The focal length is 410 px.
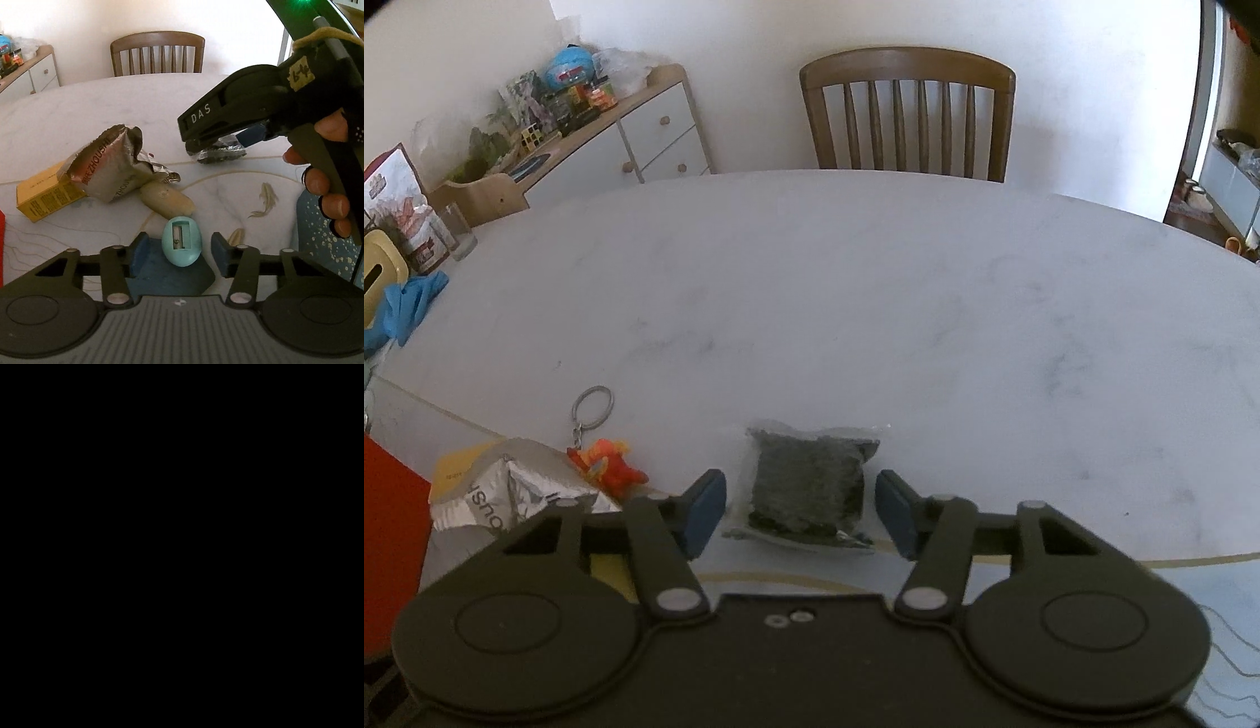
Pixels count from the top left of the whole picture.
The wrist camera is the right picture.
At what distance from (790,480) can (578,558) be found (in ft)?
0.267

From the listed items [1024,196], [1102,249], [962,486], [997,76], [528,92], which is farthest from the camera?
[528,92]

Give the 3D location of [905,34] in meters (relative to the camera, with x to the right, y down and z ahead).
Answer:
(0.217, -0.741, 0.639)

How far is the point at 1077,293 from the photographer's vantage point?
20.9 cm

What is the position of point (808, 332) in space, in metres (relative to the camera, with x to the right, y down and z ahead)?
(0.002, -0.027, 0.224)

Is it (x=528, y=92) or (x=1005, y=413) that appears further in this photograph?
(x=528, y=92)

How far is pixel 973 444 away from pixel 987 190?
8.94 inches

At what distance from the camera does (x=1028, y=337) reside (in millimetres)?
198

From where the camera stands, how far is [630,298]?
0.891ft

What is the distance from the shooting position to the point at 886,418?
185mm

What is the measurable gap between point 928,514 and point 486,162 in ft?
3.065

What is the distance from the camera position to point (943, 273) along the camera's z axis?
0.768 feet

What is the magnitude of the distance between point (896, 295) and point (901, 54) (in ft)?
2.419

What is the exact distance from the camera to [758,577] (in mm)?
151

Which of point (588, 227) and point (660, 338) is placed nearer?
point (660, 338)

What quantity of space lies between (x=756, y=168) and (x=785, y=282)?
0.919 m

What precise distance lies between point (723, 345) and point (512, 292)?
26.5cm

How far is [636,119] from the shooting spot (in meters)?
0.697

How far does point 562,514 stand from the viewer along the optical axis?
7.8 cm

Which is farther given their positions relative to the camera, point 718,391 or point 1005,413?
point 718,391

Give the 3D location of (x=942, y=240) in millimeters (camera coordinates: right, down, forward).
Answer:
(91, -94, 254)

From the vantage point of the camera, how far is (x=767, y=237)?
28.4 centimetres

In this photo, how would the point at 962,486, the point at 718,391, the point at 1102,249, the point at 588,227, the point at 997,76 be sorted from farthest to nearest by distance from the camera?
1. the point at 997,76
2. the point at 588,227
3. the point at 1102,249
4. the point at 718,391
5. the point at 962,486
